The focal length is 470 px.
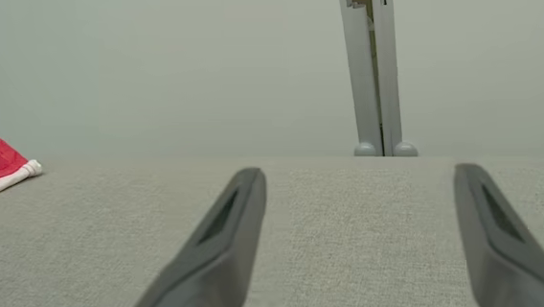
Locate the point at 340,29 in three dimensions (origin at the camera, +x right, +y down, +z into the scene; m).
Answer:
(0.107, -0.194, 0.727)

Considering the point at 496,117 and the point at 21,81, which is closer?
the point at 496,117

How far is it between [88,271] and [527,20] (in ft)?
1.995

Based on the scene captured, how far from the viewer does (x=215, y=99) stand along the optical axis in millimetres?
876

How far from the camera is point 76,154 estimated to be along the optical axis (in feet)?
3.545

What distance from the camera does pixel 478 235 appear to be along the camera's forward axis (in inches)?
3.33

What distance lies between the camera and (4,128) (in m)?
1.125

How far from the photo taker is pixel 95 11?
888mm

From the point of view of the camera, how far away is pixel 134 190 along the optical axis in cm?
50.9

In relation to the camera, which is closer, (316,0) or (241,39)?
(316,0)

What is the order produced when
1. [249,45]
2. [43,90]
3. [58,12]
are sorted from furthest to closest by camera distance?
[43,90] > [58,12] > [249,45]

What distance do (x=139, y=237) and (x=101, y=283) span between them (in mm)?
55

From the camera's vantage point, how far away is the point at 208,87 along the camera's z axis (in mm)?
871

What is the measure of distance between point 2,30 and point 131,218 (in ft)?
2.403

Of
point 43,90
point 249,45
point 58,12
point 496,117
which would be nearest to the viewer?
point 496,117

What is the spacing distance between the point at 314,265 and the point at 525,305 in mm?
274

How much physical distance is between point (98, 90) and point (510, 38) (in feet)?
2.479

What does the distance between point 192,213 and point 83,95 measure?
0.648 meters

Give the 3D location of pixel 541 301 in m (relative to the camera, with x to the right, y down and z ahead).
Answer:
(0.041, 0.023, 0.068)

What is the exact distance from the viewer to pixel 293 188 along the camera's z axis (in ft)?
1.465

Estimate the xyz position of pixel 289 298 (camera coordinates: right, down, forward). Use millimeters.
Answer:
(12, 95, 315)

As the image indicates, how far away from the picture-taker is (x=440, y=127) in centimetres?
73.4

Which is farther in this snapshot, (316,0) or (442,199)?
(316,0)
